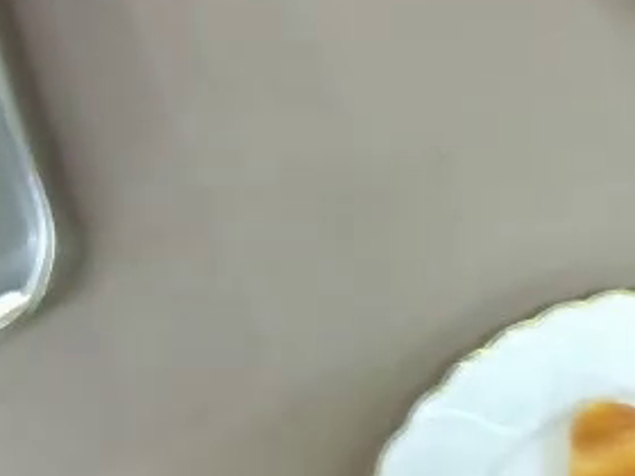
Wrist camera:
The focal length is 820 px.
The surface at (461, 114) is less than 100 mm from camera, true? No
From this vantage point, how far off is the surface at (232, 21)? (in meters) 0.285 m from the camera.
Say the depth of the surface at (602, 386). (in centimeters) Roughly 26.1 cm from the viewpoint.
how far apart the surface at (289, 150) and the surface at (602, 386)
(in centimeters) Approximately 13.4 cm.
